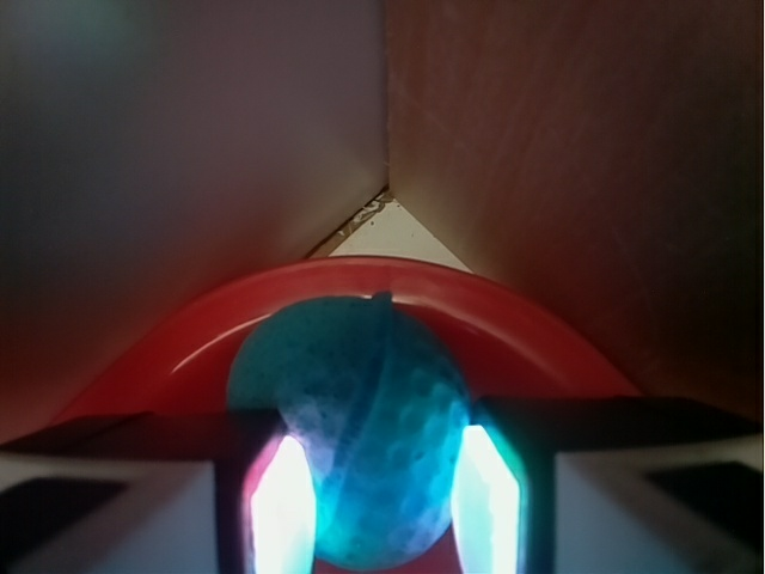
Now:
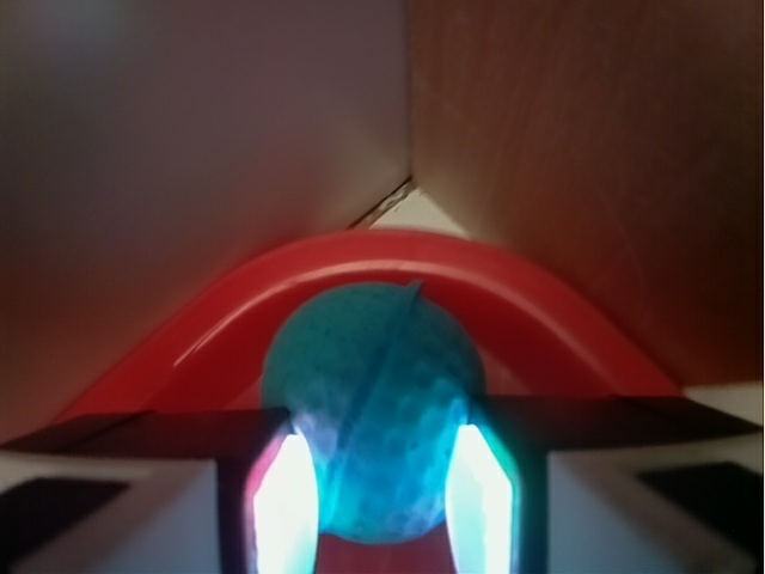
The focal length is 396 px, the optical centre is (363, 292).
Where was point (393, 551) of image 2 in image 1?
out of view
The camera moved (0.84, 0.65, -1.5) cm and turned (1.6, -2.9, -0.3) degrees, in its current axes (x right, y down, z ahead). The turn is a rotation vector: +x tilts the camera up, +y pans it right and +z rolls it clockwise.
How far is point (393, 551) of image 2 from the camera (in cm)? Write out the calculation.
Same point in image 1: out of view, so can't triangulate
Depth by eye ≈ 8.2 cm
